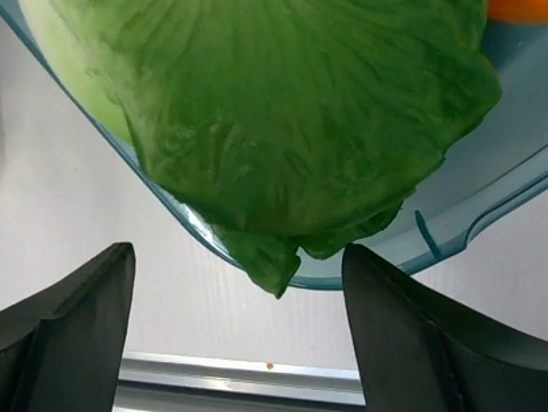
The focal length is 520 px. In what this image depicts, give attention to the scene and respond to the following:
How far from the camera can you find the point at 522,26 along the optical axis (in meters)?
0.238

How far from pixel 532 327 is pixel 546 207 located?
64mm

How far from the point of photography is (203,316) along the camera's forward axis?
12.74 inches

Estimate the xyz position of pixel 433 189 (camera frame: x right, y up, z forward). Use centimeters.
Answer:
(5.9, 0.6, 19.4)

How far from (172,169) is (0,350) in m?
0.073

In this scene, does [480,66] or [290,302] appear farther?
[290,302]

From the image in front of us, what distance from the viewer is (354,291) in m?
0.138

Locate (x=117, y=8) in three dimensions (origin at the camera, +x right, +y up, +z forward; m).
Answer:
(-0.044, 0.055, 0.139)

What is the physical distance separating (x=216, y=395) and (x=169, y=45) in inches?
10.45

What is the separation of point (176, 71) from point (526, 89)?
18.3 centimetres

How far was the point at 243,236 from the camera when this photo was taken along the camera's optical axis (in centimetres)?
15.5

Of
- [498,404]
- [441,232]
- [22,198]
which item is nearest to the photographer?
[498,404]

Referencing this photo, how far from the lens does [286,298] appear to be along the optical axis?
30.5 cm

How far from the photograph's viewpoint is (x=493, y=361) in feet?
0.221

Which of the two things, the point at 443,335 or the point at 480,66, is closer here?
the point at 443,335

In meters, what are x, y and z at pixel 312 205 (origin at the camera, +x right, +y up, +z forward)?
(0.010, 0.000, 0.135)

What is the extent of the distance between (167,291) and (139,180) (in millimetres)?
73

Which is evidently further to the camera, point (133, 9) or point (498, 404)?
point (133, 9)

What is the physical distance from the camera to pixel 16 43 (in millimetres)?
308

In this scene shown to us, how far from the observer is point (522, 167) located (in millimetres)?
181

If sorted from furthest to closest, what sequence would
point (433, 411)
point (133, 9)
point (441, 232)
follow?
point (441, 232)
point (133, 9)
point (433, 411)

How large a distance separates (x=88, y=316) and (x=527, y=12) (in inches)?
7.42

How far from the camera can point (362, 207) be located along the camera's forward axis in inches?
5.54
